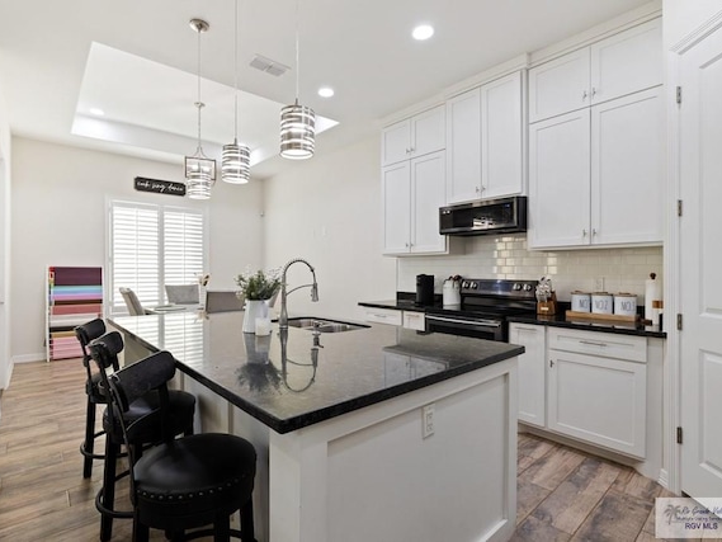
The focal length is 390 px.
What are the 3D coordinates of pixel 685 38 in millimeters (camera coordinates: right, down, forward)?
(1742, -1249, 2198)

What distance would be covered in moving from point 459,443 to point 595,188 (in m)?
2.20

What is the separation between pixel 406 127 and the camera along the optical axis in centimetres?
417

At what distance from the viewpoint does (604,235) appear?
281cm

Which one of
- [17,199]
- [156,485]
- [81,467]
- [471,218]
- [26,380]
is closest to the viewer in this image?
[156,485]

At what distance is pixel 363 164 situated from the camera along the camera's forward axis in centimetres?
523

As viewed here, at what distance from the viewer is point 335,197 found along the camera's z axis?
569 centimetres

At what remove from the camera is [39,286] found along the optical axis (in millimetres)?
5239

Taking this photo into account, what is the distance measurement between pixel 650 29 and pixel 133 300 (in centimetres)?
501

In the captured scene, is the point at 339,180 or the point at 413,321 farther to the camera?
the point at 339,180

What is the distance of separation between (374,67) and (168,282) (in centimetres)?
480

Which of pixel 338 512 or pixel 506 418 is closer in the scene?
pixel 338 512

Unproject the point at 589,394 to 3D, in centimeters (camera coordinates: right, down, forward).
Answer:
(150, 81, 266)

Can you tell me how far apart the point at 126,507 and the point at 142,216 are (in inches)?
199

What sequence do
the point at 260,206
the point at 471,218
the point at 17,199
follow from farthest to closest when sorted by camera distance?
the point at 260,206 > the point at 17,199 > the point at 471,218

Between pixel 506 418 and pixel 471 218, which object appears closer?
pixel 506 418

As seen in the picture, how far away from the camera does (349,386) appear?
1.21 meters

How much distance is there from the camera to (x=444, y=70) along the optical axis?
3.39 m

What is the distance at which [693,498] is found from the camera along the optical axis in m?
2.17

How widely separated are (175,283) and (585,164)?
5912mm

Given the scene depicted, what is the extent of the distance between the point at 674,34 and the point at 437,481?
2.69 m

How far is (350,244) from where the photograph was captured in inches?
214

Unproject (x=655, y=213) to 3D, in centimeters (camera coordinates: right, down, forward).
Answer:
(186, -36, 258)
